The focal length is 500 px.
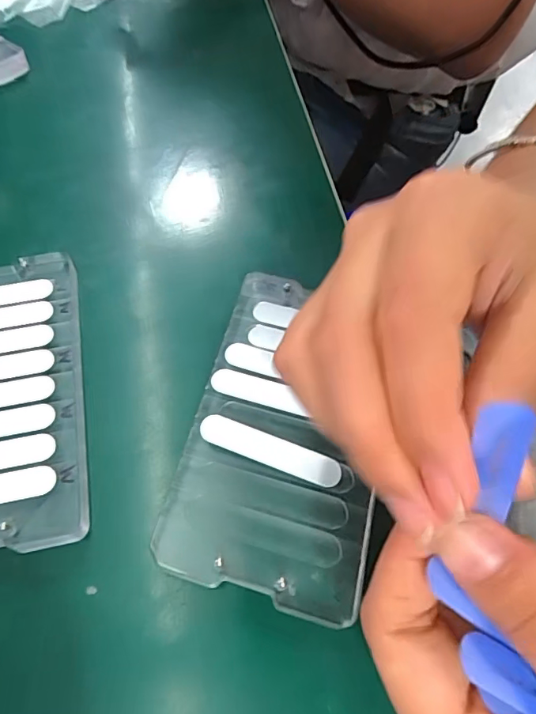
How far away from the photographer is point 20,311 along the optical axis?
0.662 ft

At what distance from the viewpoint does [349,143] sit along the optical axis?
0.56 meters

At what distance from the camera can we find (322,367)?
0.405 ft

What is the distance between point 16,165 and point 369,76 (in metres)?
0.38

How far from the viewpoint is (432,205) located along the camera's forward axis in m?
0.12

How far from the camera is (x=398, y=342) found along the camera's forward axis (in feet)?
0.36

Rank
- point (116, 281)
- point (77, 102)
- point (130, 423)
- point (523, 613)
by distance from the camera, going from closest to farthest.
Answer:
point (523, 613)
point (130, 423)
point (116, 281)
point (77, 102)

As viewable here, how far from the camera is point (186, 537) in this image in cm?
16.3

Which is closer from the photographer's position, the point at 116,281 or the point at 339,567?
the point at 339,567

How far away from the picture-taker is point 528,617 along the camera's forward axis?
10.6cm

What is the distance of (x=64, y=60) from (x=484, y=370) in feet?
1.09

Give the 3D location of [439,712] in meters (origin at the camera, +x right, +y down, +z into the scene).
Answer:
(0.036, 0.076, 0.112)

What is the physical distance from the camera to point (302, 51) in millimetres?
519

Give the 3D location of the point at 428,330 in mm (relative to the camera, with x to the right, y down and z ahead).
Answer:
(35, -6, 110)

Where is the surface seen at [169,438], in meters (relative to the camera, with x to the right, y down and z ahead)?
(-0.039, 0.032, 0.192)

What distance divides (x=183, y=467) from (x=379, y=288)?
3.76 inches

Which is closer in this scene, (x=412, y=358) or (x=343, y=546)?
(x=412, y=358)

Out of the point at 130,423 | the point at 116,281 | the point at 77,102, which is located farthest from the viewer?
the point at 77,102

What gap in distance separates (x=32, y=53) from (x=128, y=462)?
0.934 ft

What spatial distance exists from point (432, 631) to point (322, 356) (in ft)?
0.23

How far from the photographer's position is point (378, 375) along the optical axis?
114 mm

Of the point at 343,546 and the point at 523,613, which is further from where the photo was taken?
the point at 343,546

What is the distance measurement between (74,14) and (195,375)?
0.30 meters
